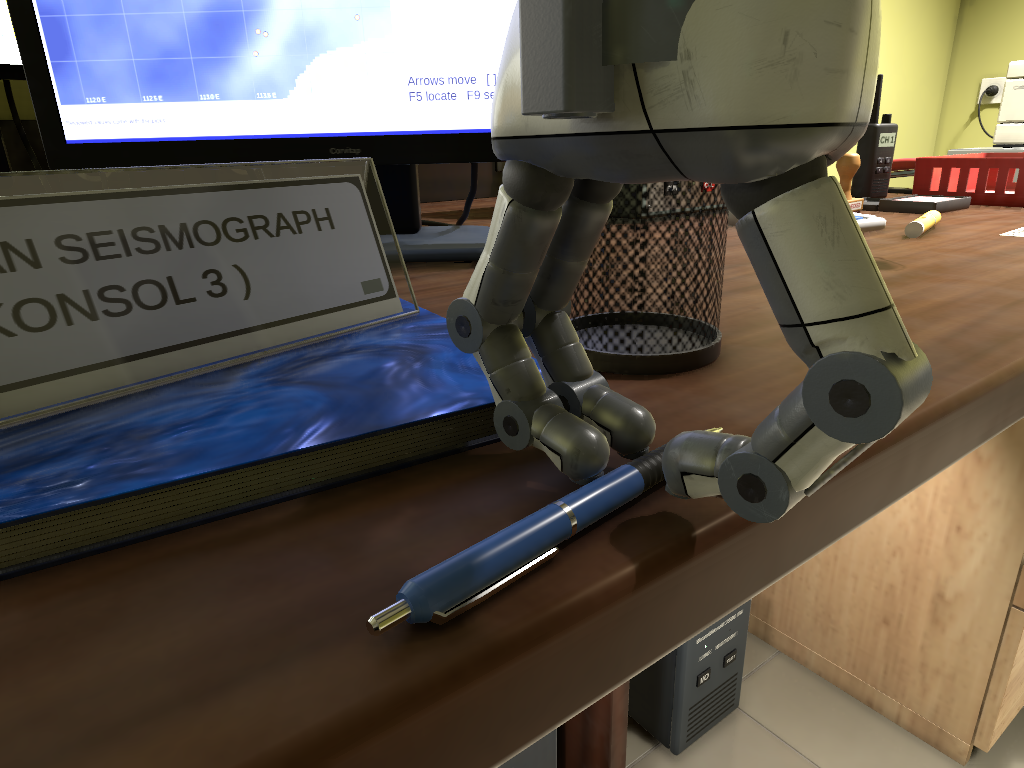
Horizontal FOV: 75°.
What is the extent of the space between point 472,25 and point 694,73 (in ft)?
1.62

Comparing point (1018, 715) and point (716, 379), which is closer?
point (716, 379)

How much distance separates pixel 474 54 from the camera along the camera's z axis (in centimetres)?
56.2

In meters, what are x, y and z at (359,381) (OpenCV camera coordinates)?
(-0.058, -0.001, 0.255)

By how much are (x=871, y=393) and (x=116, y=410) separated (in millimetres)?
233

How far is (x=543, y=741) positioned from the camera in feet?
2.35

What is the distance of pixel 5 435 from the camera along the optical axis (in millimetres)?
214

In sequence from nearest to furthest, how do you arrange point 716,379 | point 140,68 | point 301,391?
1. point 301,391
2. point 716,379
3. point 140,68

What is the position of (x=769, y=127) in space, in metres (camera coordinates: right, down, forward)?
(0.049, -0.049, 0.126)

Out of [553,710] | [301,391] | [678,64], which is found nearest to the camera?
[678,64]

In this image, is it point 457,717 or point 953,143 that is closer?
point 457,717

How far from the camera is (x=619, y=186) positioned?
7.52 inches

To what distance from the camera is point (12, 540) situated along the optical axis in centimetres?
16.8

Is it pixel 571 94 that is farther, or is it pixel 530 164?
pixel 530 164

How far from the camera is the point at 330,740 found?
0.399 feet

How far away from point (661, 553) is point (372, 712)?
0.08m

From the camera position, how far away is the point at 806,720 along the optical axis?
102.7 cm

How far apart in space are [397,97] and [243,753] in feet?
1.82

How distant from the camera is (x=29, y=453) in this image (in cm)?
20.0

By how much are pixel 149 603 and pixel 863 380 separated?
0.17 m

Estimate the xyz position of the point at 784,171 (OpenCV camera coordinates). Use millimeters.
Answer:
(55, -43, 134)

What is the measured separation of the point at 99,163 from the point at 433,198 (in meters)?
0.70

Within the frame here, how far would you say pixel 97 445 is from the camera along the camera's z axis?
20.5cm
